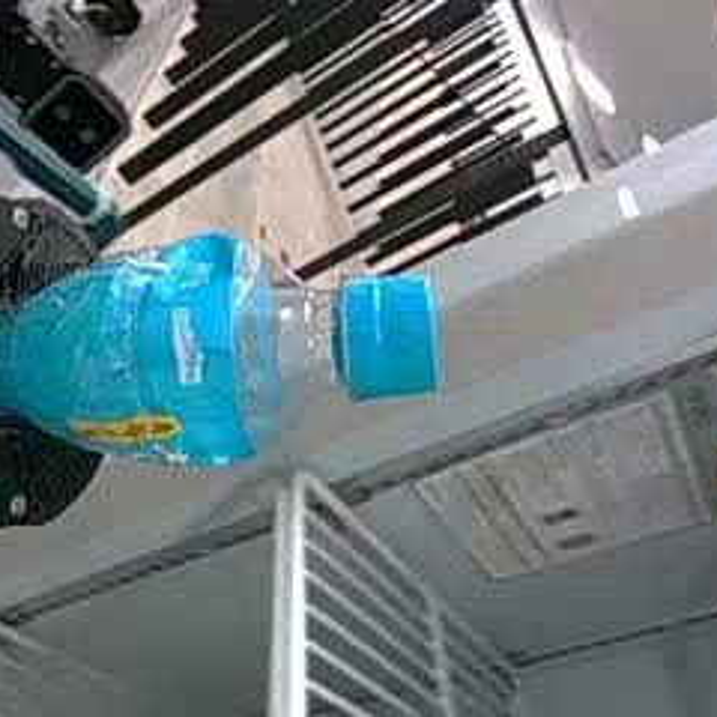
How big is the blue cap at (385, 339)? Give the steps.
True size ≈ 2.1 cm
Endpoints: (382, 279), (389, 396)
Size in the image = √((389 − 382)² + (396 − 279)²) = 117 px
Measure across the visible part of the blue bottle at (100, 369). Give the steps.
True size ≈ 3.5 cm
Endpoints: (100, 264), (100, 449)
Size in the image = 449 − 264 = 185 px
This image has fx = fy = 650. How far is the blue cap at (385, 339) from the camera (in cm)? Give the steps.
Distance from the camera = focal length × true size ÷ size in the image = 650 × 2.1 ÷ 117 = 11.7 cm
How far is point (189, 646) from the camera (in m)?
0.51
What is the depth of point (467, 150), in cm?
351.2
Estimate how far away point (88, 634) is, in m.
0.49
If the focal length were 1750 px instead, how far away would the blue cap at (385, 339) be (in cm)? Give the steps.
Distance from the camera = focal length × true size ÷ size in the image = 1750 × 2.1 ÷ 117 = 31.4 cm
